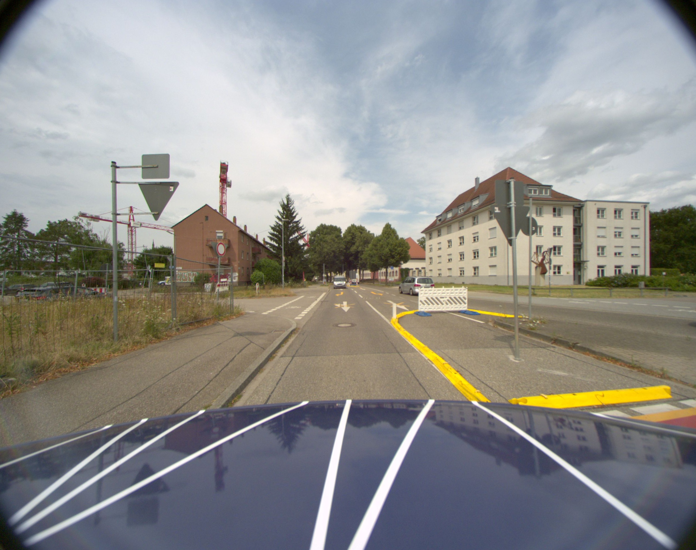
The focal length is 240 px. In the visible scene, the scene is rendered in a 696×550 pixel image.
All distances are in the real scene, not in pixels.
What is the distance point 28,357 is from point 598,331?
1276 cm

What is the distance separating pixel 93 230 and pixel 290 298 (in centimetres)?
5144

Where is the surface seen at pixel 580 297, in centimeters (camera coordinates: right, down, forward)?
(1682, 145, 1774)

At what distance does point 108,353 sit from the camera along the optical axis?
457cm

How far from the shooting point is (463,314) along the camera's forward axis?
10.1 metres

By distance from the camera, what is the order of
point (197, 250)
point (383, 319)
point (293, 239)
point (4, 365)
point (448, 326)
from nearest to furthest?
point (4, 365) → point (448, 326) → point (383, 319) → point (197, 250) → point (293, 239)

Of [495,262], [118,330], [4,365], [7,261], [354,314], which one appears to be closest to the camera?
[4,365]

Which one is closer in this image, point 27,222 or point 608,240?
point 608,240

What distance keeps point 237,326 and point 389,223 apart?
128 feet

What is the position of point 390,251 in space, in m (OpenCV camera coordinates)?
(7.11, -4.56, 42.01)

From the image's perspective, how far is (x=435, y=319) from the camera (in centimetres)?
955

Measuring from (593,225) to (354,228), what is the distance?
165 feet

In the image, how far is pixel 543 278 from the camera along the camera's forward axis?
98.0 ft

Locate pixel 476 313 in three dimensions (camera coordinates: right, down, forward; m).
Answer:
(5.79, 1.61, 11.12)

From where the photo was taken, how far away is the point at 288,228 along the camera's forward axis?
48778mm

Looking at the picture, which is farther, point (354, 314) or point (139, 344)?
point (354, 314)

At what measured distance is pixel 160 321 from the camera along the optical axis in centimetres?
623

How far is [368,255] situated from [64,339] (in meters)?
49.0

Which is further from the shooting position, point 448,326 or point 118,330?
point 448,326

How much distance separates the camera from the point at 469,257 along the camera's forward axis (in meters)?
40.4

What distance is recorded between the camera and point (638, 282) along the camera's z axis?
26.1m

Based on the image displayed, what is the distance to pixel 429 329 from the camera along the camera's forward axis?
768 cm

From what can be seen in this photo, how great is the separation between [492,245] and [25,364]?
134 ft
